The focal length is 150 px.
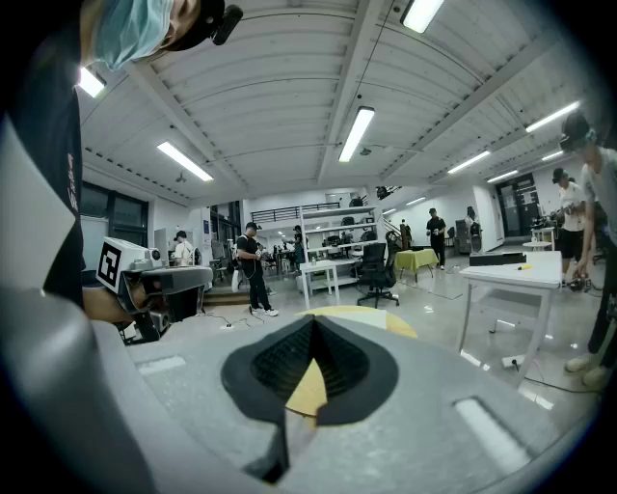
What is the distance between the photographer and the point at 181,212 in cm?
356.5

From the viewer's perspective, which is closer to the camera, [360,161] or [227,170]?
[227,170]

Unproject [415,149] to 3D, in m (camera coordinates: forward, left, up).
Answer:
(2.498, -2.319, 2.090)

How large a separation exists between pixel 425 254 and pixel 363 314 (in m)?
3.274

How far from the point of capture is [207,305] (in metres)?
3.032

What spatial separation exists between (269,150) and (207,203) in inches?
112.44

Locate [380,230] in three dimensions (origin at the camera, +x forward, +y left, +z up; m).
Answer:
(3.838, -1.918, 0.366)

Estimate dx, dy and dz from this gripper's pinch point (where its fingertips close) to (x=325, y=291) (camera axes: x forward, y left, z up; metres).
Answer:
(3.277, -0.342, -1.109)

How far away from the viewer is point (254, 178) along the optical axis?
11.549 ft

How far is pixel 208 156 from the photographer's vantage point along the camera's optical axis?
2043 mm

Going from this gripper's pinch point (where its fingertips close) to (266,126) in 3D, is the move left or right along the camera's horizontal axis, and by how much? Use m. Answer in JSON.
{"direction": "left", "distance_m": 0.707}

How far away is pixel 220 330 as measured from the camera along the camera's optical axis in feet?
6.447

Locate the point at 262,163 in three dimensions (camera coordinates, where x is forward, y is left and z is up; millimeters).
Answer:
(2946, 1087, 1783)

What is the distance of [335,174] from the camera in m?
3.851

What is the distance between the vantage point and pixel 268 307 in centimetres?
259.0

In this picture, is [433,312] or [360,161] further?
[360,161]

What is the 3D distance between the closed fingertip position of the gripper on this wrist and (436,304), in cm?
270.3

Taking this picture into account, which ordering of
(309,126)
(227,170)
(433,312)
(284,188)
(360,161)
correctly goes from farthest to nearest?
(284,188), (360,161), (227,170), (309,126), (433,312)

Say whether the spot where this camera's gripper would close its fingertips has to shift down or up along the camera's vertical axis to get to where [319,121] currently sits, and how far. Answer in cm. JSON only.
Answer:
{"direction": "up", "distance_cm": 201.1}

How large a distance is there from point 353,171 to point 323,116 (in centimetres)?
215.9

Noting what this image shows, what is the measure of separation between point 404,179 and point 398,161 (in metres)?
1.345

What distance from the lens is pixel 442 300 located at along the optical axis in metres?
1.788

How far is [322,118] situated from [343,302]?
3188mm

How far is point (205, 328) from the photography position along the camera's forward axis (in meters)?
2.001

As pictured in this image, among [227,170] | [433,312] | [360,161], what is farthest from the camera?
[360,161]

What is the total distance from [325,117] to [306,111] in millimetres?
328

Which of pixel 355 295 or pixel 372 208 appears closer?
pixel 355 295
